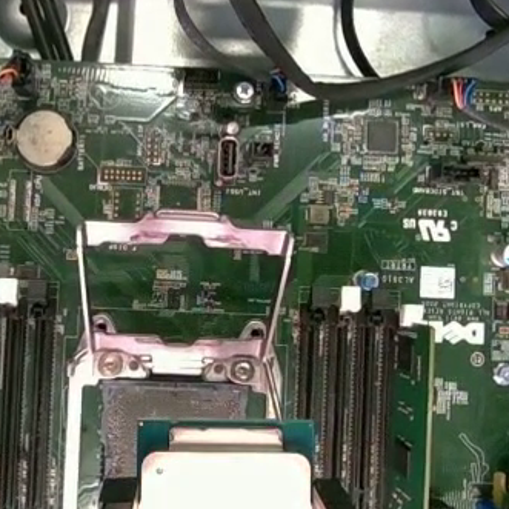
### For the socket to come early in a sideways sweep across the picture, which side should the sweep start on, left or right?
left

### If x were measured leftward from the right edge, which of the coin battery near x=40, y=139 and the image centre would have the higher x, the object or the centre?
the object

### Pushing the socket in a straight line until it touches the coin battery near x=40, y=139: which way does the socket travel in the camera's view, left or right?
left

